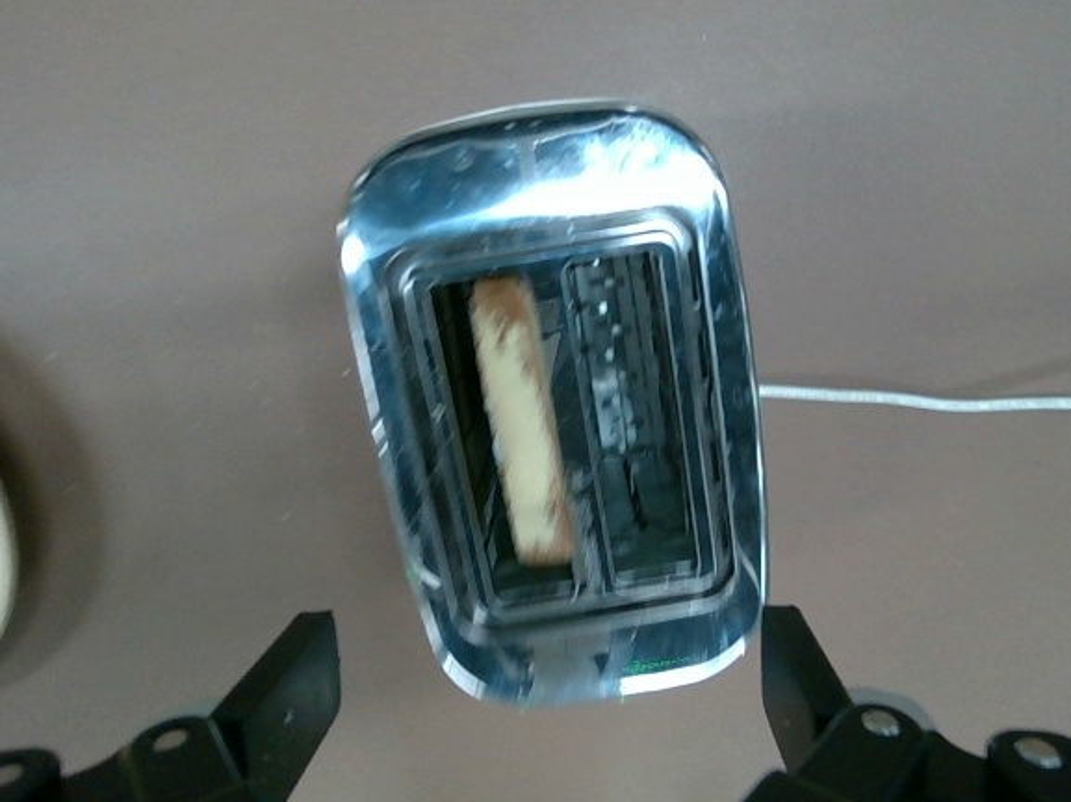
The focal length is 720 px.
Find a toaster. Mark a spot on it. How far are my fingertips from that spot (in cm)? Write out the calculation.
Where the fingertips would meet: at (551, 620), depth: about 16.4 cm
Toaster: at (555, 401), depth: about 28.7 cm
Forward = object depth - fingertip depth = 28.7 - 16.4 = 12.3 cm
Right of the fingertips: about -0.6 cm
Down from the fingertips: about -4.3 cm
Straight-line distance = sqrt(forward^2 + right^2 + down^2) = sqrt(12.3^2 + (-0.6)^2 + (-4.3)^2) = 13.0 cm
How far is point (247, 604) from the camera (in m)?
0.492
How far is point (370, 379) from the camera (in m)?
0.277
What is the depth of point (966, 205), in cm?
45.3
